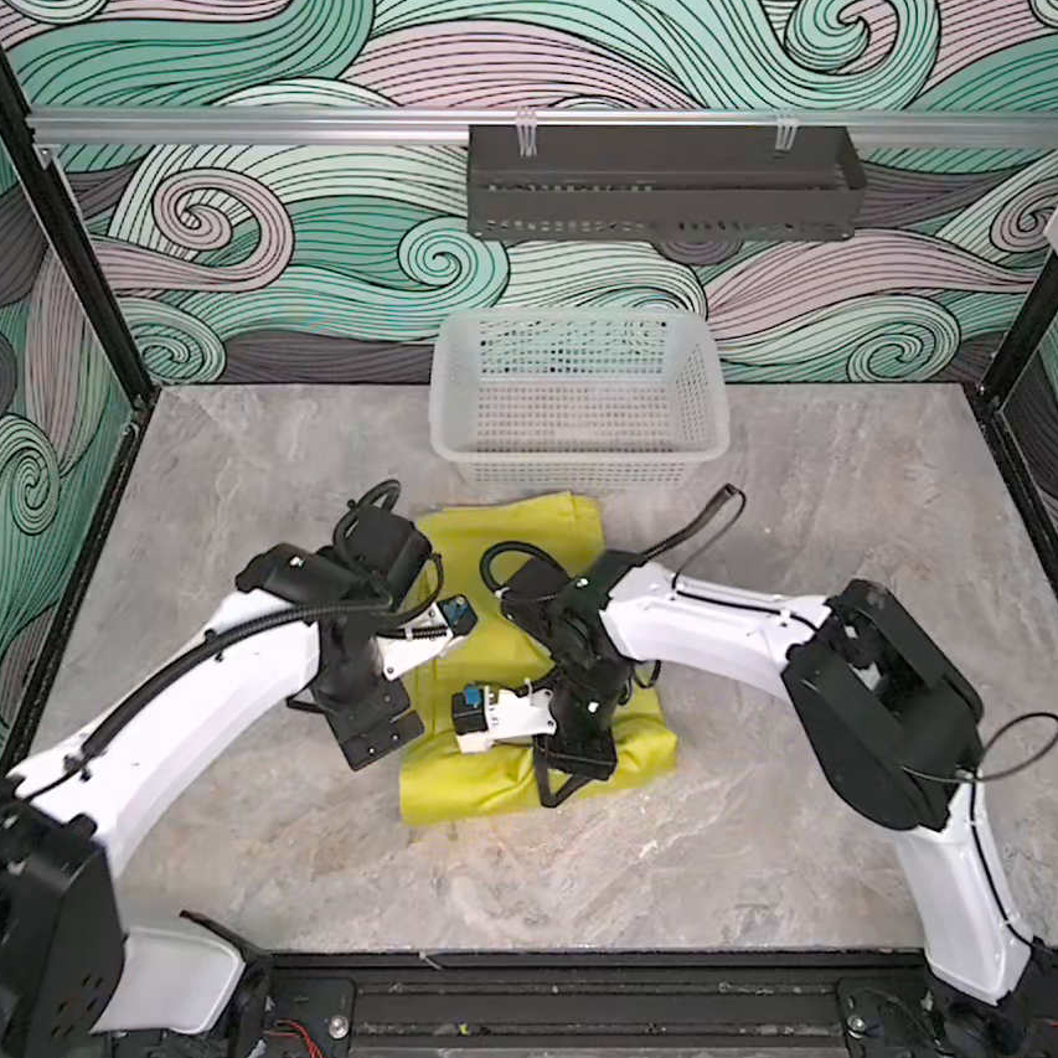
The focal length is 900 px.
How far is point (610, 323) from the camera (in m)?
1.207
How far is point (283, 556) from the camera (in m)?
0.605
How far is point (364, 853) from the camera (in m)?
0.848
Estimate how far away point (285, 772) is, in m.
0.893
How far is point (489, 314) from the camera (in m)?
1.189
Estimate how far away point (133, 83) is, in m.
0.958
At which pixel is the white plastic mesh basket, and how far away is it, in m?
(628, 393), 1.215 m
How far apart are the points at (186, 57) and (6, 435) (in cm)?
44.4
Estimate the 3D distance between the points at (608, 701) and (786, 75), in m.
0.669
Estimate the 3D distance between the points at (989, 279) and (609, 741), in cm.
78.7
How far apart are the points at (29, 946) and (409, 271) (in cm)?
87.4
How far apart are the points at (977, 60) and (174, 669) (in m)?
0.953
